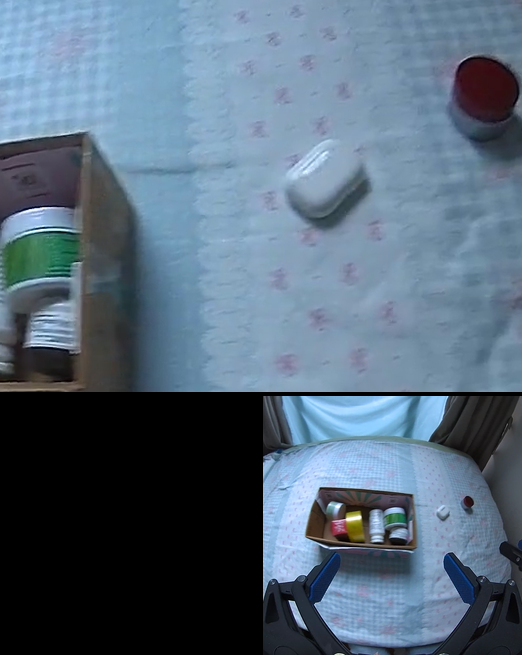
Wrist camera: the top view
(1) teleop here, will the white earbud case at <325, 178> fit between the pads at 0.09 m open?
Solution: Yep
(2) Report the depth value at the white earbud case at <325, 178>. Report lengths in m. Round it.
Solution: 0.42
